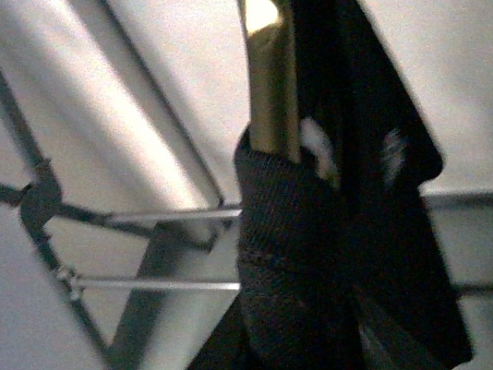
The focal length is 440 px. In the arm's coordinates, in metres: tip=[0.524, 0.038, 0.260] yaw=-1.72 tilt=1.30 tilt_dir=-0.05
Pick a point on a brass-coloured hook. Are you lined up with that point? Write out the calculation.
Brass-coloured hook: at (269, 42)
Spot straight below the gripper: (287, 297)
Gap right in the image ≈ 0.011 m (measured parallel to the ground, though from here the point appears left of the landing spot)
Gap up in the image ≈ 0.026 m
Image right, in the arm's axes = (cos(yaw), sin(yaw)) = (cos(-1.72), sin(-1.72)) = (-0.149, -0.989)
Image up, in the arm's axes = (-sin(yaw), cos(yaw)) = (0.989, -0.149)
Move = gap right × image right + gap up × image up = 0.011 × (-0.149, -0.989) + 0.026 × (0.989, -0.149) = (0.024, -0.015) m
New position = tip + move = (0.524, 0.038) + (0.024, -0.015) = (0.548, 0.023) m
Length of the move = √(0.024² + (-0.015)²) = 0.028 m
Lined up (within 0.02 m)? 0.028 ≥ 0.02, so no
